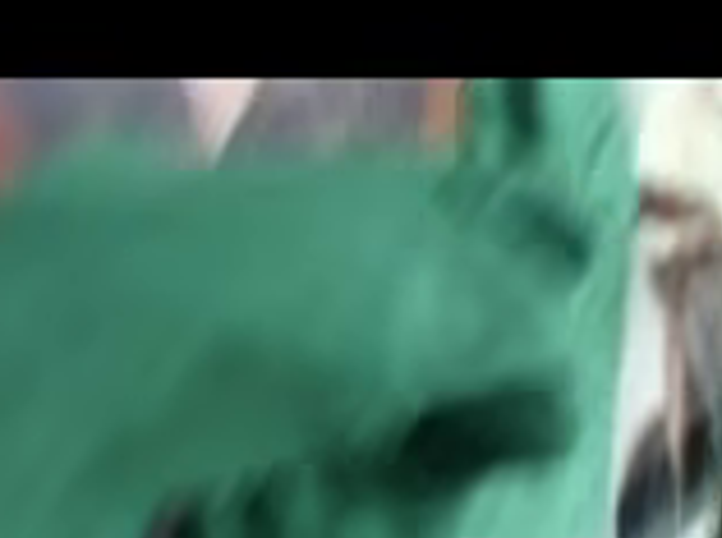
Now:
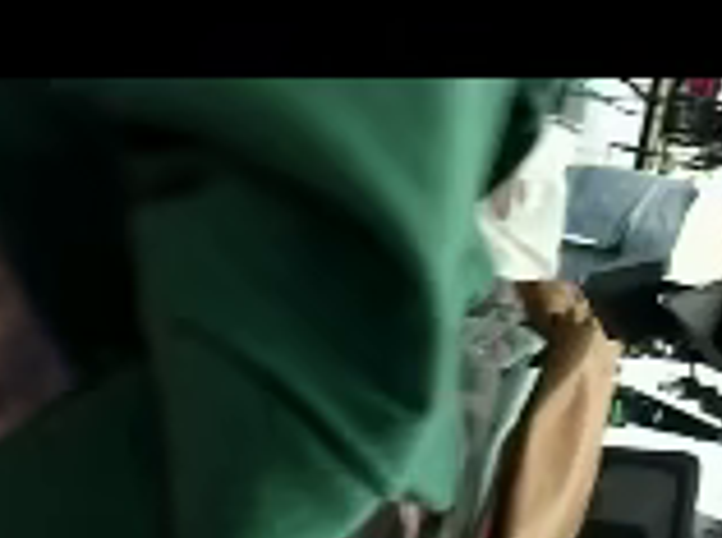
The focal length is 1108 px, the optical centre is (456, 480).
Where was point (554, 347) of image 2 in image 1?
out of view
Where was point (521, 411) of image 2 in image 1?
out of view
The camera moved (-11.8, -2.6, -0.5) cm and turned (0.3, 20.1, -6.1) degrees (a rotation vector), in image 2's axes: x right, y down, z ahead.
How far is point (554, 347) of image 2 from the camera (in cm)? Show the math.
Same point in image 1: out of view, so can't triangulate
Estimated depth ≈ 93.8 cm
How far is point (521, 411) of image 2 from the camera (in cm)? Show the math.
Same point in image 1: out of view, so can't triangulate
Estimated depth ≈ 95.2 cm
